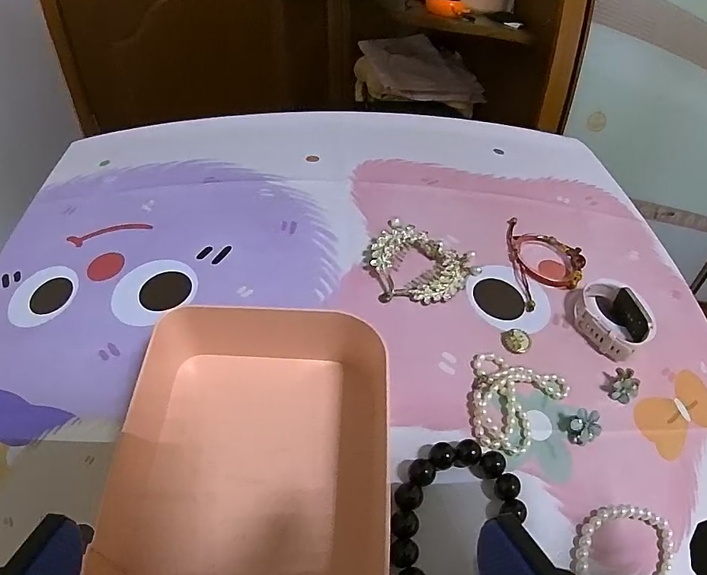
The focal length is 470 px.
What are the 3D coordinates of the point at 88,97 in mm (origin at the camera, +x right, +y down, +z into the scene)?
(-854, -703, 1342)

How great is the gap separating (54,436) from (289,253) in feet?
0.711

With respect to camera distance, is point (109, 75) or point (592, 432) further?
point (109, 75)

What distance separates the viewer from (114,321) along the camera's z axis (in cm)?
30.6

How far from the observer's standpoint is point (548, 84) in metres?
0.832

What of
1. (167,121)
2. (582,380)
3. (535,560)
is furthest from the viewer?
(167,121)

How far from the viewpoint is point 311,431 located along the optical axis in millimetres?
254

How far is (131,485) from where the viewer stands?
20.0cm

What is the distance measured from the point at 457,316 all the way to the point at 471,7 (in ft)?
2.710

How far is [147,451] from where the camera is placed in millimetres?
225

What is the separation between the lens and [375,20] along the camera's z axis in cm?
130.4

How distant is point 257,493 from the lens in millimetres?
225

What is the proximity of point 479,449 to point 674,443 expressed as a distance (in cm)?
16.6

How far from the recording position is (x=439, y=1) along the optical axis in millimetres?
805

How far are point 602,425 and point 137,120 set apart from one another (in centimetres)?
163.1

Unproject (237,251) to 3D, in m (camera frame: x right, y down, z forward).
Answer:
(-0.090, -0.030, 0.362)

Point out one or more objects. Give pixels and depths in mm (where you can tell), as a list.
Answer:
- white pearl bracelet [622, 557]
- black bead bracelet [452, 530]
- empty peach tray [249, 465]: 236 mm

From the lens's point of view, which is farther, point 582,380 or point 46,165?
point 46,165
